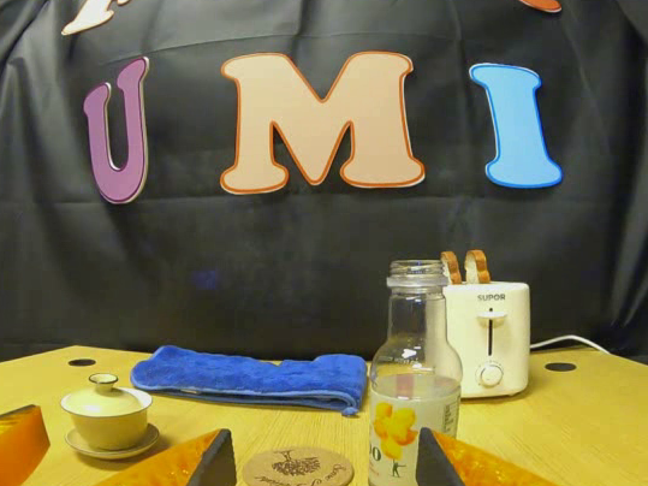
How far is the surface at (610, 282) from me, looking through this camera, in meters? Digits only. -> 0.668
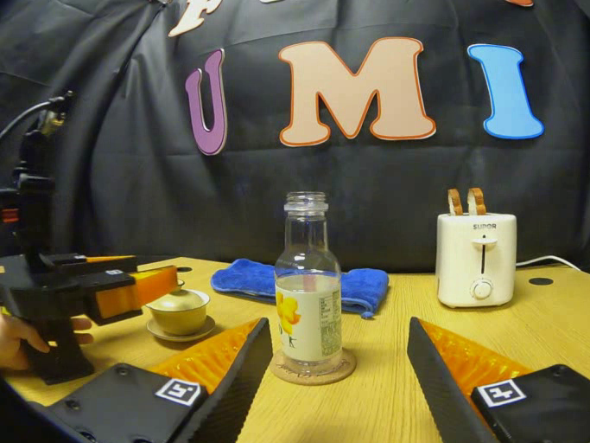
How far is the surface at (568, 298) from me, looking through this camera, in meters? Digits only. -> 0.303
